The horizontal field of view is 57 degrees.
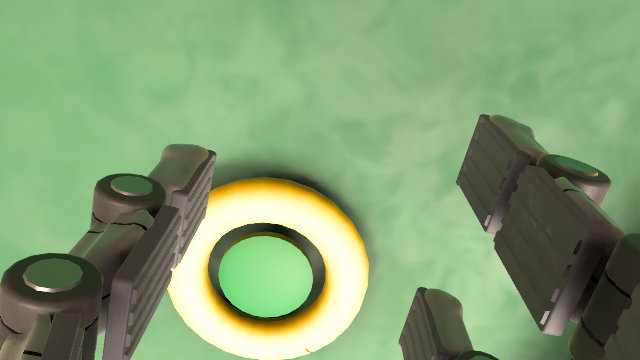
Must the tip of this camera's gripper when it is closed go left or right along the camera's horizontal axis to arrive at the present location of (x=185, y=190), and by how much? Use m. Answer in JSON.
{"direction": "left", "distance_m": 0.031}

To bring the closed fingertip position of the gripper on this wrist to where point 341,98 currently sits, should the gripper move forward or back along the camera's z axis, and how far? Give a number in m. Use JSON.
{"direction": "forward", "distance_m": 0.155}

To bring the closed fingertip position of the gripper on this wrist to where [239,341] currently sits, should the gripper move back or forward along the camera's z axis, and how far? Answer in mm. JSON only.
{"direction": "forward", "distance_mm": 186}

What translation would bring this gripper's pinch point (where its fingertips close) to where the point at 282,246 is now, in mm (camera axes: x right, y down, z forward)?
(-21, 20, 168)

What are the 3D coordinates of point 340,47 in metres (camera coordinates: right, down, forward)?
(0.010, -0.066, 0.291)

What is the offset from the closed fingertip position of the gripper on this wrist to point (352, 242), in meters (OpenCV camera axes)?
(0.016, 0.017, 0.164)

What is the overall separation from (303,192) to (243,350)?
10.2cm

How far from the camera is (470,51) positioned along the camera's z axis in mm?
290

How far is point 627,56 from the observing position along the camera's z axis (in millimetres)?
290

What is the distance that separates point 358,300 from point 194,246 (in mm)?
94

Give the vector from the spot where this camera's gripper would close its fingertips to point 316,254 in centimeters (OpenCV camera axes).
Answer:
(-0.3, 2.7, 19.0)

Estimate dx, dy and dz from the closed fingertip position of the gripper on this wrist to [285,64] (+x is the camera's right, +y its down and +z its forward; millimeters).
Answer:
(-18, -74, 149)

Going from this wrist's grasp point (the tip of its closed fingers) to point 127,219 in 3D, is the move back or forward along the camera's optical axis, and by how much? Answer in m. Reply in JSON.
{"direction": "back", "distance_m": 0.030}

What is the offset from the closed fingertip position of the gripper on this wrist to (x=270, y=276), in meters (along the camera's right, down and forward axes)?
(-0.028, 0.037, 0.173)

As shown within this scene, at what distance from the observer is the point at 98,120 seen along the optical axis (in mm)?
309

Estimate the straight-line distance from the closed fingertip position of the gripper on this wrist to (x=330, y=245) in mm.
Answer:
162

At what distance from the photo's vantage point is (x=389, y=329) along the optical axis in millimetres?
355

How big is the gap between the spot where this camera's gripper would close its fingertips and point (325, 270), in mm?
183

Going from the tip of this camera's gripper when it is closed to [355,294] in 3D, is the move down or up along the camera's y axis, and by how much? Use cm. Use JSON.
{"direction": "down", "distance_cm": 4.6}

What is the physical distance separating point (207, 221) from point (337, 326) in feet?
0.307
